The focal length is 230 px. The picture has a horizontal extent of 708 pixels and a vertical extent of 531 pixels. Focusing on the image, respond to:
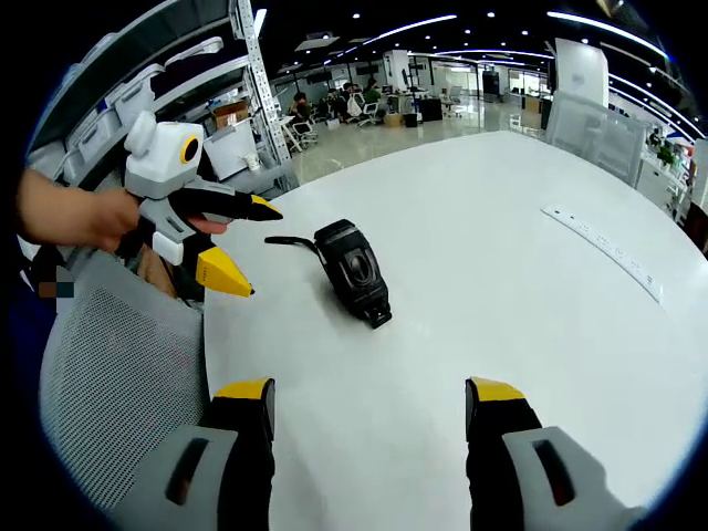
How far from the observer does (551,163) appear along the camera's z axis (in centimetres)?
46.1

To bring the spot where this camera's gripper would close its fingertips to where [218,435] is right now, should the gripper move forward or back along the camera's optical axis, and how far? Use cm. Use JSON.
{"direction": "back", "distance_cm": 7.3}

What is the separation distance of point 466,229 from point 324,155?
142.62 inches

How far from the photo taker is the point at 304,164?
329.5 centimetres

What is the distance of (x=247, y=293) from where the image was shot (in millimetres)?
148

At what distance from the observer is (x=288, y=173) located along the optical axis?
93.5 cm

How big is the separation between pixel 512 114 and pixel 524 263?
241.71 inches

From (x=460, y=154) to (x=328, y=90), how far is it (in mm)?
6241

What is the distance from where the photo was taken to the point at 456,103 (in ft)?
13.745

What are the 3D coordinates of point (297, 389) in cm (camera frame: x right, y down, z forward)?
(-6.3, 11.4, 19.9)

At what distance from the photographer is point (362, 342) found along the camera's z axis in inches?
8.85

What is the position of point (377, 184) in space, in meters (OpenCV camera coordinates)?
(0.032, -0.183, 0.472)

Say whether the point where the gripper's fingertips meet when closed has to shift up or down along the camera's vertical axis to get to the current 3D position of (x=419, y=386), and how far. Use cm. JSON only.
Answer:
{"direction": "down", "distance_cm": 3.8}

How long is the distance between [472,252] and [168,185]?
34.5 cm

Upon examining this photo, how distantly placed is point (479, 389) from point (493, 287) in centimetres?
18.5

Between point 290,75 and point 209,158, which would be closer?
point 209,158

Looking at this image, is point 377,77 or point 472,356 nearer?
point 472,356

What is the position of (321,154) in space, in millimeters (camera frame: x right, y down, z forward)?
(-676, -1918, 3487)

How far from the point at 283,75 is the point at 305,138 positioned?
2.739 meters

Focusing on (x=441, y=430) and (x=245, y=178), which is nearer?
(x=441, y=430)

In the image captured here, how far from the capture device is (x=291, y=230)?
0.404 m

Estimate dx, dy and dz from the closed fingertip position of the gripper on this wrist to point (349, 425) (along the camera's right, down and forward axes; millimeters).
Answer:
(-15, 68, 42)

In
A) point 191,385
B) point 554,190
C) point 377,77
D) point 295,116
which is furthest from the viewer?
point 377,77

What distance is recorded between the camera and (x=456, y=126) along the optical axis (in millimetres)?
3514

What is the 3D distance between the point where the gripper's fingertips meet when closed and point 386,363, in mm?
84

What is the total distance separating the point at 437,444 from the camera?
5.58 inches

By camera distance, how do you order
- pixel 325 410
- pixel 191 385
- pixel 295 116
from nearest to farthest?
pixel 325 410 → pixel 191 385 → pixel 295 116
